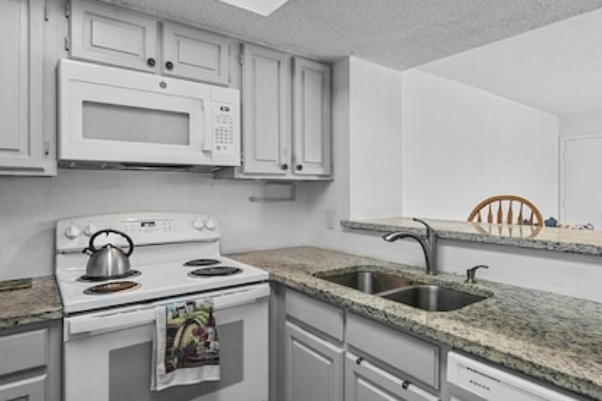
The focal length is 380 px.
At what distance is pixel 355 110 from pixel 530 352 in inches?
72.0

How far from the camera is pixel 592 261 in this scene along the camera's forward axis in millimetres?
1264

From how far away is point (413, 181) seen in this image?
3.32m

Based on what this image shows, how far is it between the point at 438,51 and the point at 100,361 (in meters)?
2.31

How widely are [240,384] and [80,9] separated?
5.80 ft

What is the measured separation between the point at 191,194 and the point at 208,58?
767 millimetres

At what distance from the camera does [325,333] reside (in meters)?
1.57

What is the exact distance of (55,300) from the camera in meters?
1.49

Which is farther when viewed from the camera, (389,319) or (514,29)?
(514,29)

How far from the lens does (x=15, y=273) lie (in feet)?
6.12

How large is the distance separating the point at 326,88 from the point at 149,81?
115 centimetres

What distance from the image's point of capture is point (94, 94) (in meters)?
1.67

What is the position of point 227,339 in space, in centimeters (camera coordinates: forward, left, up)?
(167, 30, -60)

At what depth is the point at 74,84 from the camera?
1627 millimetres

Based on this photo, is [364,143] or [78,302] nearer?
[78,302]

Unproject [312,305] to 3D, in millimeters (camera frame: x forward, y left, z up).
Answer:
(1649, -61, -452)

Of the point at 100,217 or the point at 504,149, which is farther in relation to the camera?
the point at 504,149

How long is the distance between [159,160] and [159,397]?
3.25 ft

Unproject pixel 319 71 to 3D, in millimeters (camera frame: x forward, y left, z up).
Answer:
(2481, -138, 851)

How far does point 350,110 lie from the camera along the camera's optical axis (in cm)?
240

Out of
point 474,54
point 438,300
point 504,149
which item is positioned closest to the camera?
point 438,300

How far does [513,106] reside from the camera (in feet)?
15.0

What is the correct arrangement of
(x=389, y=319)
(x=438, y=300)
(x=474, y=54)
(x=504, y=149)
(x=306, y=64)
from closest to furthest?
(x=389, y=319) → (x=438, y=300) → (x=306, y=64) → (x=474, y=54) → (x=504, y=149)
